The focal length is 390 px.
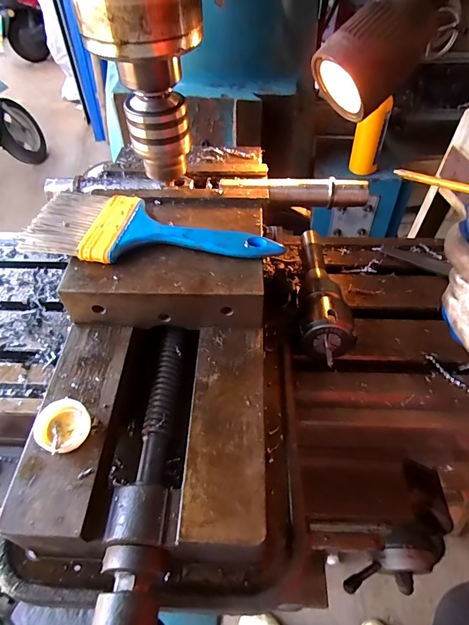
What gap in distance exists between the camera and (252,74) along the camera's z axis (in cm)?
63.4

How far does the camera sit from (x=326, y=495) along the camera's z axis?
1.221ft

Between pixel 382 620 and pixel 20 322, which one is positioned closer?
pixel 20 322

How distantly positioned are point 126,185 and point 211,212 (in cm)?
9.2

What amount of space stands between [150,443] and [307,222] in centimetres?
24.8

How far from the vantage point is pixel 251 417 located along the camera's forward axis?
25.8cm

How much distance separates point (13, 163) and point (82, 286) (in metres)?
2.631

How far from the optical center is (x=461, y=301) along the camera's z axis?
30.5 centimetres

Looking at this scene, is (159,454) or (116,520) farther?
(159,454)

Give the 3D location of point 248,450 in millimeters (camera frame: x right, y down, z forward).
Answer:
(9, 88, 244)

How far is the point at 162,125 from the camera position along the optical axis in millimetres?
303

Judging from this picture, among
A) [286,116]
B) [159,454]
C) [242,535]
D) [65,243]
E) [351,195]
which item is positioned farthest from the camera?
[286,116]

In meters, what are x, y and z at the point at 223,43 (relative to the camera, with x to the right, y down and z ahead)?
(-0.016, -0.413, 0.591)

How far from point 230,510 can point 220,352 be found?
4.30 inches

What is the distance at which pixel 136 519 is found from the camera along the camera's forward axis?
0.734 feet

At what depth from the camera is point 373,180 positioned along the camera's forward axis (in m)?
0.730

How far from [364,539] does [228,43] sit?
2.250ft

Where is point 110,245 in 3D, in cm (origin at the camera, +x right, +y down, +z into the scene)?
(-9.4, -5.1, 29.4)

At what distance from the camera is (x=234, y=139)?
2.190ft

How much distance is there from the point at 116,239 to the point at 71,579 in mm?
235

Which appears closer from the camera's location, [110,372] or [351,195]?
[110,372]

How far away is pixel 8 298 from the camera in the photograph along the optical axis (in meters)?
0.427

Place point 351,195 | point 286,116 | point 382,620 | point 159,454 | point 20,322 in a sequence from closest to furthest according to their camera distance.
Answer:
point 159,454 → point 351,195 → point 20,322 → point 286,116 → point 382,620
